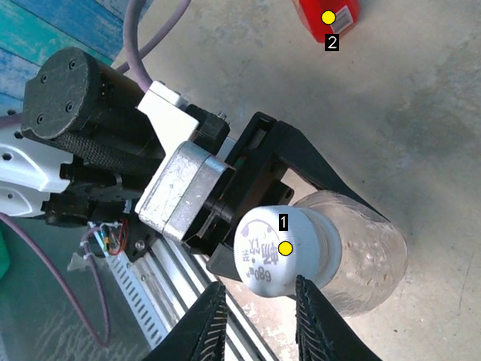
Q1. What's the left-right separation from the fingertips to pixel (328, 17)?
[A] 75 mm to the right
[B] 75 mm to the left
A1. A

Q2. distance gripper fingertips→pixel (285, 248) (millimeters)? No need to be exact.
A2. 17 mm.

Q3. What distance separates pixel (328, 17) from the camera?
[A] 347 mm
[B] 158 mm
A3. A

